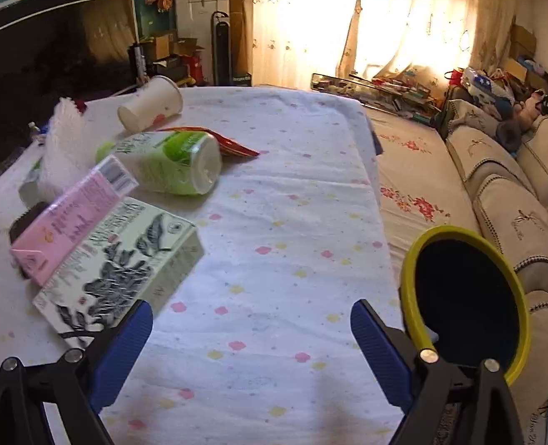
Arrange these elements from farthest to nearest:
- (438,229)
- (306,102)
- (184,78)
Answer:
(184,78) → (306,102) → (438,229)

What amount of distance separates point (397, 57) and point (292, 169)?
8.759 ft

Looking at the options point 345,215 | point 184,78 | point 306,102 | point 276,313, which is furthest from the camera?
point 184,78

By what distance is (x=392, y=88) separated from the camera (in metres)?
2.028

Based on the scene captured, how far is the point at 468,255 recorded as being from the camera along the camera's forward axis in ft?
0.973

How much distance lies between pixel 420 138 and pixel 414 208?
1.006 m

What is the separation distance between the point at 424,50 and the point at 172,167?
281.8 cm

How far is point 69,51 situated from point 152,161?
14.745ft

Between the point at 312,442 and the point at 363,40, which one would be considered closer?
the point at 312,442

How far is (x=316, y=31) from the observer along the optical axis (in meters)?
2.052

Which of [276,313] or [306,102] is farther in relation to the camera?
[306,102]

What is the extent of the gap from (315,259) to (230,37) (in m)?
2.665

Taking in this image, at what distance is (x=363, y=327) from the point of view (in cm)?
9.8

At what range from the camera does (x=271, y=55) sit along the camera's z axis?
2.348 metres

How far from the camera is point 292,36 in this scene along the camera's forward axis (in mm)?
2153

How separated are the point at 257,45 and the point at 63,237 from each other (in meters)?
2.897

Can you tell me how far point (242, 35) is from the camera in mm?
2160

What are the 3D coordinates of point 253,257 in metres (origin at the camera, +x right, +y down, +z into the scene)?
(-0.016, 0.026, 0.190)

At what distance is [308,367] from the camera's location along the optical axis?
0.446ft

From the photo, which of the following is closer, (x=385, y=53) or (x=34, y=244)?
(x=34, y=244)

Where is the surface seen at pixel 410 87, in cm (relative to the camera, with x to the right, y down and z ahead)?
(138.0, -133.7, 201.2)

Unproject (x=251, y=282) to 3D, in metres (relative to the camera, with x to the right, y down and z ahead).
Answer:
(-0.015, 0.042, 0.176)

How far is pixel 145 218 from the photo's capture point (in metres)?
0.168
